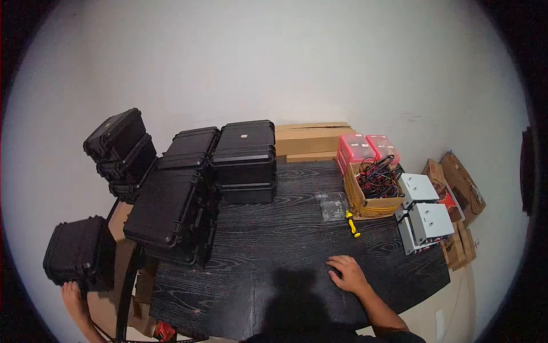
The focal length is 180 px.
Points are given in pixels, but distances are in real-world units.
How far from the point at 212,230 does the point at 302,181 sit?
0.440m

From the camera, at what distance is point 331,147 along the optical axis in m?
1.059

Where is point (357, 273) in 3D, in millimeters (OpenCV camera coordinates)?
(271, 306, 406)

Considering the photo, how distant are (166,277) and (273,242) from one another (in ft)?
1.388

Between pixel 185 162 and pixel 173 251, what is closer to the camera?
pixel 173 251

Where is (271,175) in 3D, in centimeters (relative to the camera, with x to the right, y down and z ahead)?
(1.8, 1.4, 63.3)

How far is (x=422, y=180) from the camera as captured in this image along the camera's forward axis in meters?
0.509

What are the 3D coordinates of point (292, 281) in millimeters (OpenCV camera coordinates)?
(82, 357, 483)

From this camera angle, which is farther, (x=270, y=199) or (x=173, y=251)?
(x=270, y=199)

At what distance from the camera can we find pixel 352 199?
0.608 m

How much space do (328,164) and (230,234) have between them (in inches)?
23.16

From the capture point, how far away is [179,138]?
0.698m

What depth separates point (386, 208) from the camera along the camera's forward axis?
0.554 m

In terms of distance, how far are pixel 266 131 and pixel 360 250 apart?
57.2 centimetres

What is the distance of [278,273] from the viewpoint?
50.9cm

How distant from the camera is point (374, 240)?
1.773 feet

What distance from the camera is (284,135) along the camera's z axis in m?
1.061

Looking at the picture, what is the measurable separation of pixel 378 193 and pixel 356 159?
173mm

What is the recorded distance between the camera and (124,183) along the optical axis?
525mm

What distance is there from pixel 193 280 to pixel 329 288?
1.503 ft
